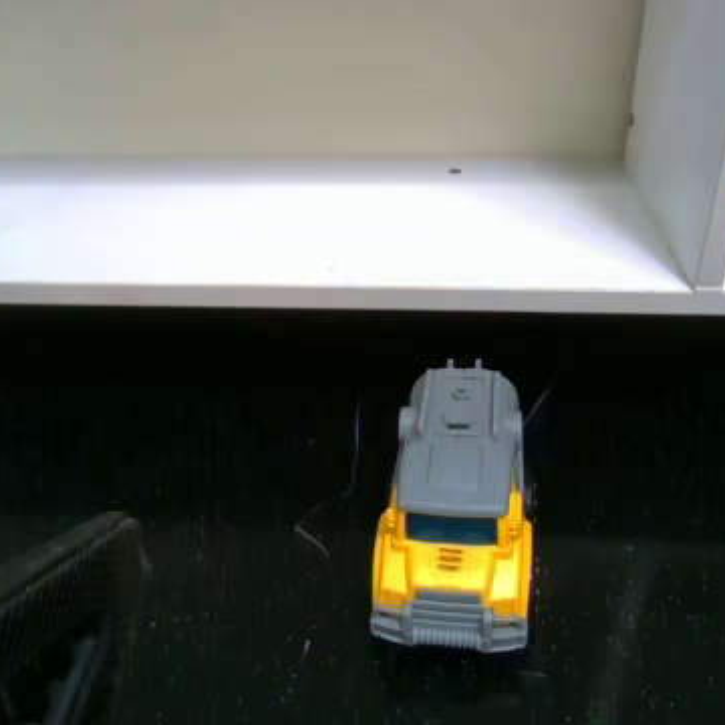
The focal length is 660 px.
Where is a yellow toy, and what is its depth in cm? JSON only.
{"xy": [454, 534], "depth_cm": 23.5}
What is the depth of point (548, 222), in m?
0.352
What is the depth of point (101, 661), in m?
0.089
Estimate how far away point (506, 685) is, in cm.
23.9
